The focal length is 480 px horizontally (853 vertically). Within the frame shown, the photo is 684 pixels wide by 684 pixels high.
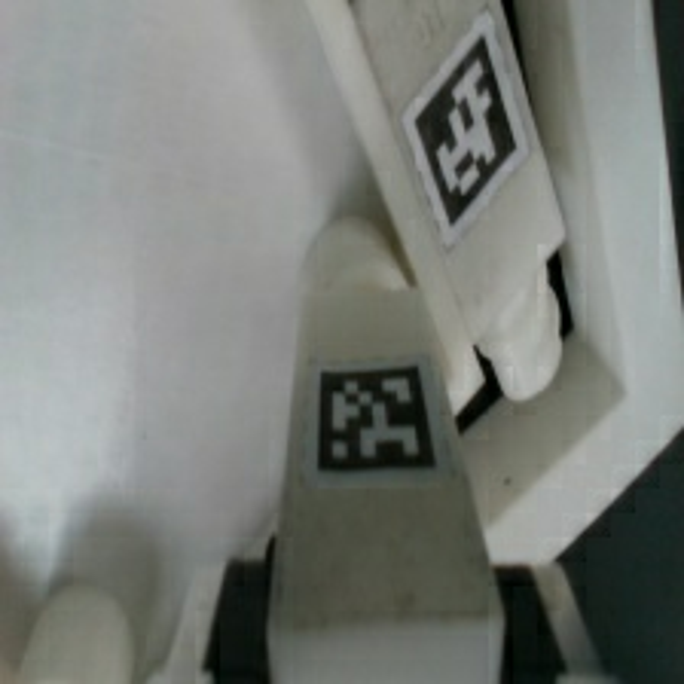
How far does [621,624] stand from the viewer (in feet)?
0.733

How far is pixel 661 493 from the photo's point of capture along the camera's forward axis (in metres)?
0.211

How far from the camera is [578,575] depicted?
212 millimetres

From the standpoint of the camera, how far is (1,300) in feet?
0.490

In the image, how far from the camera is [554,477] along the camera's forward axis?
16.5 centimetres

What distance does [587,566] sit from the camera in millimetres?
212

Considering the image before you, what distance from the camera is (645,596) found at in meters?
0.223

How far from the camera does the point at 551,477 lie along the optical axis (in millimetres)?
165

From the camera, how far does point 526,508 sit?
16.6 cm
